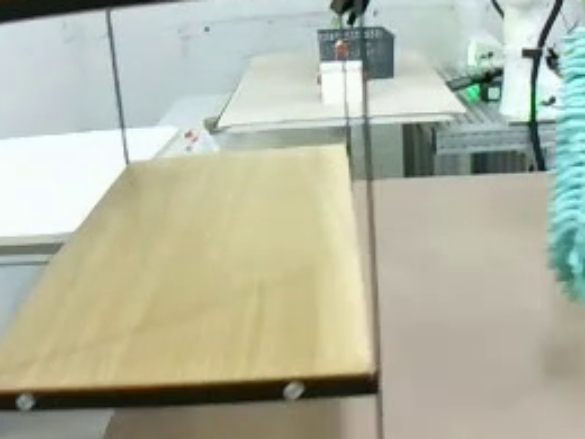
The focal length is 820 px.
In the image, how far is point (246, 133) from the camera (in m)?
2.012

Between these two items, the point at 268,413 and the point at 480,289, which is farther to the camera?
the point at 480,289

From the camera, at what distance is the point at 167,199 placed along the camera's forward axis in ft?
2.018

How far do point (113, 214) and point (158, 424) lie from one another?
0.166 meters

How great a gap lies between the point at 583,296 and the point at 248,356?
1.130 ft

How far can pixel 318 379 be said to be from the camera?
356 millimetres

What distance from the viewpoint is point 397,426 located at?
58.6 centimetres

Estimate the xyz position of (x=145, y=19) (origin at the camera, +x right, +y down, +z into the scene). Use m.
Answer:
(-0.655, -0.900, 3.534)

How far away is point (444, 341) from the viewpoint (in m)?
0.706

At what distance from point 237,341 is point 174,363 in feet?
0.113

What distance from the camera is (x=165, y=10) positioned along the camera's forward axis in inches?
138.80

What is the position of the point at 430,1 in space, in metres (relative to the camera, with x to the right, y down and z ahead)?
(0.579, -0.912, 3.291)

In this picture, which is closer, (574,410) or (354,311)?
(354,311)

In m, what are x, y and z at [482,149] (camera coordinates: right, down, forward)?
(0.495, -0.183, 2.080)

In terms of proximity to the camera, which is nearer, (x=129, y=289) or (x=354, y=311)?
(x=354, y=311)

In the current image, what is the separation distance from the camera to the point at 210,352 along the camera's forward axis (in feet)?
1.258

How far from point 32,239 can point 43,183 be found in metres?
0.264

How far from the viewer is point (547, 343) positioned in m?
0.683

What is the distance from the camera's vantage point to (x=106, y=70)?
3.663 m

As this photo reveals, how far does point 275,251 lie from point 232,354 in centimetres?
12.9

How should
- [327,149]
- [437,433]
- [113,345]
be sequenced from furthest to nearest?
[327,149] > [437,433] > [113,345]

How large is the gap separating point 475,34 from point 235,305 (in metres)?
2.622

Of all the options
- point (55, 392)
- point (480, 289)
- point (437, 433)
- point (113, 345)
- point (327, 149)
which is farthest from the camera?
point (480, 289)
